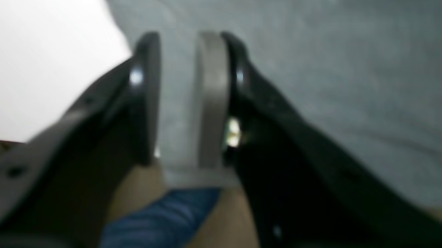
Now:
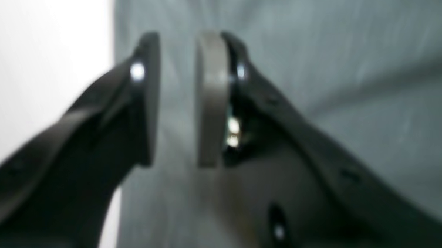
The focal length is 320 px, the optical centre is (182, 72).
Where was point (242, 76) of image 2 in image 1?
on the gripper
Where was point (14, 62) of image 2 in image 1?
out of view
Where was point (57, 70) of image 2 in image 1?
out of view
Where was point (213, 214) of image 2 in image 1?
hidden
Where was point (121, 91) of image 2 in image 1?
on the gripper
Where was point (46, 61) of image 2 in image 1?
out of view
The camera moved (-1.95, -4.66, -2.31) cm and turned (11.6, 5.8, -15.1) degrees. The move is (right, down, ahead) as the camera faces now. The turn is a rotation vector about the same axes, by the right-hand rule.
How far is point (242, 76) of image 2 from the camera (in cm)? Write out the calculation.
In image 1: it moves with the camera, so can't triangulate
Estimated depth ≈ 9.1 cm
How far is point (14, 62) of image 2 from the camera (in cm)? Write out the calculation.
In image 1: out of view, so can't triangulate
Estimated depth ≈ 25.4 cm
